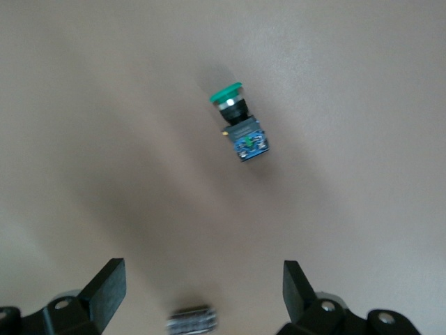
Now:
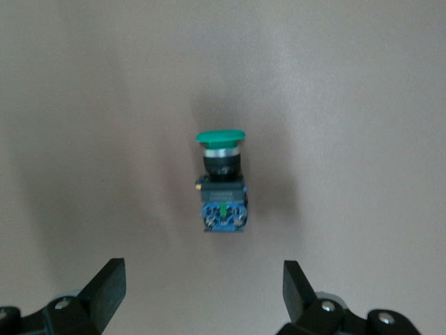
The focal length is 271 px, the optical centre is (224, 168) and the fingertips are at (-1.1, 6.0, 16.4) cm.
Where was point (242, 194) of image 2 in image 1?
[256, 124]
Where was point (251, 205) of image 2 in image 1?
[267, 133]
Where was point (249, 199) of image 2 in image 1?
[264, 129]
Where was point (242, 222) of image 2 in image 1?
[265, 144]
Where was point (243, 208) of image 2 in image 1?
[261, 134]
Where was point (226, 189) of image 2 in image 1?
[244, 125]
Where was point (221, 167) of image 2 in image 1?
[234, 111]
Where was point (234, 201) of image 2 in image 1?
[253, 131]
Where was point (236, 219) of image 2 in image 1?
[260, 143]
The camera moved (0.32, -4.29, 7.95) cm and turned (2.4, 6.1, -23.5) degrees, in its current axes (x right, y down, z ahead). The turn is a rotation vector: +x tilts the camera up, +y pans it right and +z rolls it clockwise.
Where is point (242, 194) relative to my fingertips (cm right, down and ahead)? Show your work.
Same point in image 1: (256, 124)
Lens distortion: small
Corrected for the turn = (256, 124) rotated by (-2.4, -6.1, 23.5) degrees = (240, 146)
Disparity in y = 146 - 194 = -48 px
Pixels from centre = 146 - 168 = -22 px
Depth = (focal length * move down - pixels from centre * move ahead) / disparity = (271 * (-4.29) - (-22) * 7.95) / (-48) = (-1162.59 - (-174.9)) / (-48) = -987.69 / (-48) = 20.6 cm
Right of the camera = (x - centre x) * depth / focal length = (242 - 224) * 20.6 / 271 = 1.4 cm
Down from the camera = (y - centre y) * depth / focal length = (194 - 168) * 20.6 / 271 = 2.0 cm
Offset = (right, down, depth) - fingertips = (1.4, 2.0, 20.6) - (-1.1, 6.0, 16.4) = (2.5, -4.0, 4.2) cm
Would closing now pinch that exact spot? no
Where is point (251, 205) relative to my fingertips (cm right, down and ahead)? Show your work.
Same point in image 1: (267, 133)
Lens distortion: small
Corrected for the turn = (267, 133) rotated by (-2.4, -6.1, 23.5) degrees = (246, 158)
Disparity in y = 158 - 205 = -47 px
Pixels from centre = 158 - 168 = -10 px
Depth = (focal length * move down - pixels from centre * move ahead) / disparity = (271 * (-4.29) - (-10) * 7.95) / (-47) = (-1162.59 - (-79.5)) / (-47) = -1083.09 / (-47) = 23.0 cm
Right of the camera = (x - centre x) * depth / focal length = (251 - 224) * 23.0 / 271 = 2.3 cm
Down from the camera = (y - centre y) * depth / focal length = (205 - 168) * 23.0 / 271 = 3.1 cm
Offset = (right, down, depth) - fingertips = (2.3, 3.1, 23.0) - (-1.1, 6.0, 16.4) = (3.4, -2.9, 6.6) cm
Would closing now pinch that exact spot? no
